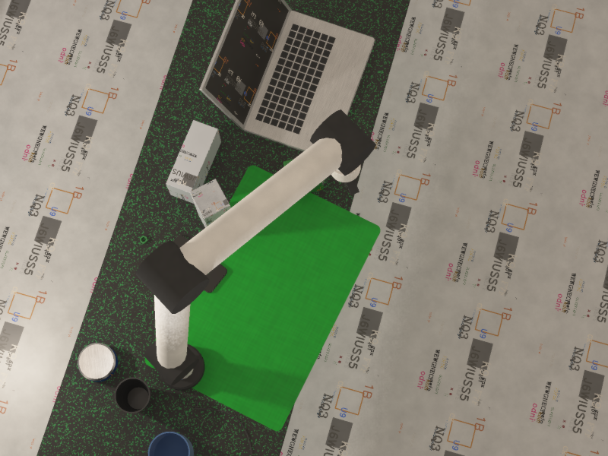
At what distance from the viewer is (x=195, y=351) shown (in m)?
2.282

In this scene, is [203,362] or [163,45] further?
[163,45]

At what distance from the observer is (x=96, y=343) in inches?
90.04

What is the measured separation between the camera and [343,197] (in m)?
2.405

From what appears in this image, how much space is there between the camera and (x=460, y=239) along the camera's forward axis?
3.077 metres

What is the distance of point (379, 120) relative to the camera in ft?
10.388

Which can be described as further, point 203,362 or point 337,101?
point 337,101

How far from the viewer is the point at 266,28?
2428 mm

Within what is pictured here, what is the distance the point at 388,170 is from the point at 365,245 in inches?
31.06

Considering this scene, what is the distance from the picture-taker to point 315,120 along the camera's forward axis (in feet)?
7.997

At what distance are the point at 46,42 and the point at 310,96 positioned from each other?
1.165 meters

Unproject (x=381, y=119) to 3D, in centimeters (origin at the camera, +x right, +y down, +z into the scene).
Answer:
(24.2, -33.6, 316.7)

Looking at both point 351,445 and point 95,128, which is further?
point 95,128

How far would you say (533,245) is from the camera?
3074mm

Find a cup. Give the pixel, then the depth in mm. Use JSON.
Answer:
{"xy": [132, 395], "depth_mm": 2290}

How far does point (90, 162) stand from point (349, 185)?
1.405 metres

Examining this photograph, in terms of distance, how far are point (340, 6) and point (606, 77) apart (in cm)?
110.1

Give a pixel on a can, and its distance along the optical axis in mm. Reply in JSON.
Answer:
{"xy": [97, 362], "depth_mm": 2276}

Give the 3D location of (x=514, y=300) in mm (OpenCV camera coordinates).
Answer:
(625, 216, 3033)
